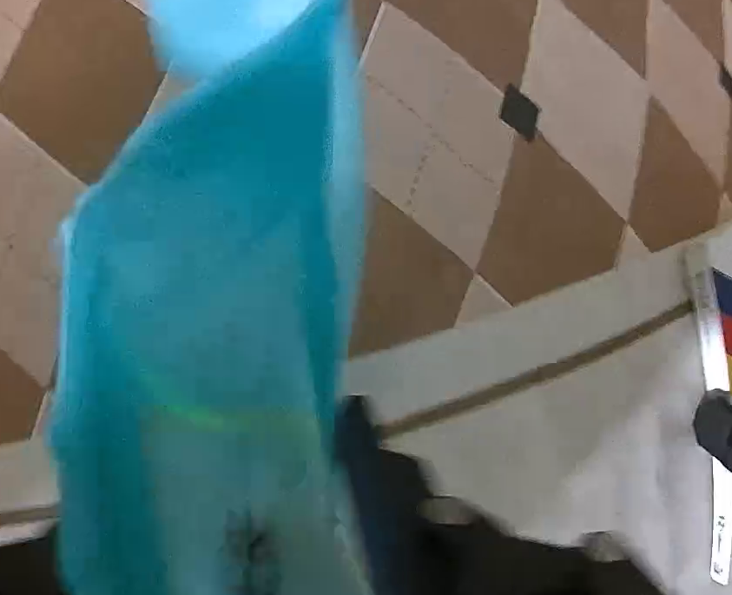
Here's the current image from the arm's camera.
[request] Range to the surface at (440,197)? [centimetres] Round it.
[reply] Somewhere near 18 centimetres.
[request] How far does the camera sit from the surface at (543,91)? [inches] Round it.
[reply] About 8 inches from the camera.
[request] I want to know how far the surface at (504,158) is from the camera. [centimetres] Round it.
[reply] The camera is 19 centimetres from the surface at (504,158).
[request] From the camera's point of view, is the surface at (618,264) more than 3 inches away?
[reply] Yes.
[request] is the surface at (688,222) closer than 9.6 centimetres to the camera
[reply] No.
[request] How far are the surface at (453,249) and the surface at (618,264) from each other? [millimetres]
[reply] About 79 millimetres apart.
